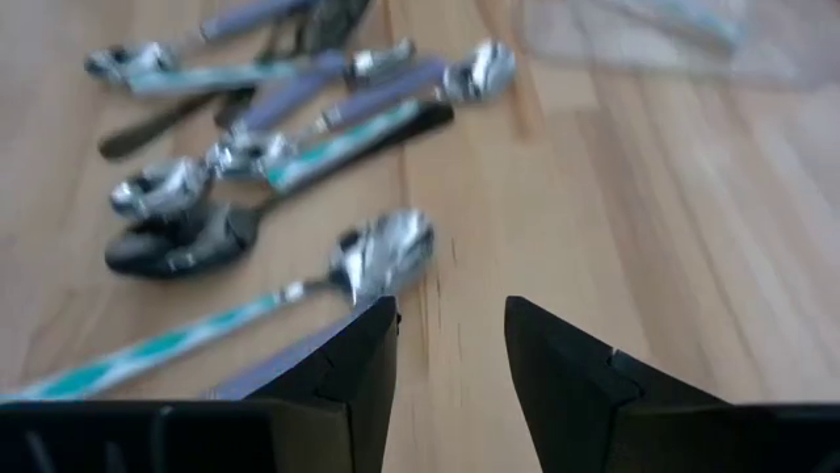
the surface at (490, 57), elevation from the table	1.6 cm.
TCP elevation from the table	10.4 cm.
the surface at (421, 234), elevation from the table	2.1 cm.
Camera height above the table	20.9 cm.
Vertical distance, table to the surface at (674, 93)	0.0 cm.
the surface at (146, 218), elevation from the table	1.6 cm.
